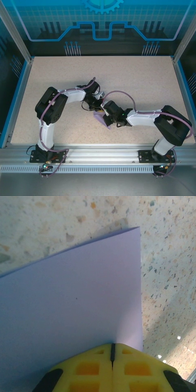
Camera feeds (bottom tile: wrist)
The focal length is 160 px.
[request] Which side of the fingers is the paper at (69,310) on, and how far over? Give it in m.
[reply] left by 0.02 meters
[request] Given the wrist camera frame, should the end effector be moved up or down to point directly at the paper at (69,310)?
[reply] up
